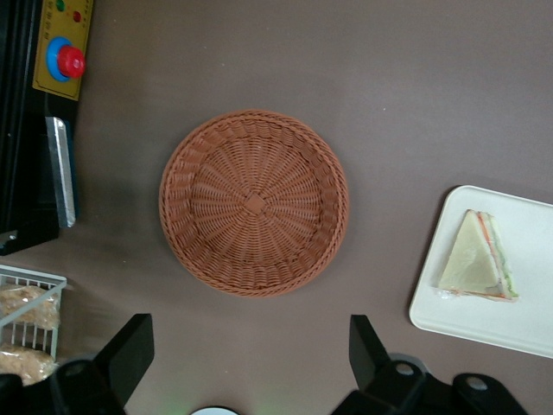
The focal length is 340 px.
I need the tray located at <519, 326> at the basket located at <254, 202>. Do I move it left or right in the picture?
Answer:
left
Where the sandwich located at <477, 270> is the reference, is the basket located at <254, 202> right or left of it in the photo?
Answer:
left
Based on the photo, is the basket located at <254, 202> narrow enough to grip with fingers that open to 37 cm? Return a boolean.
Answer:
True
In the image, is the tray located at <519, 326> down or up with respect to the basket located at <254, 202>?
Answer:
down
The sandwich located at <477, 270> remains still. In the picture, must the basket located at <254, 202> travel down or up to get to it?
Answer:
down
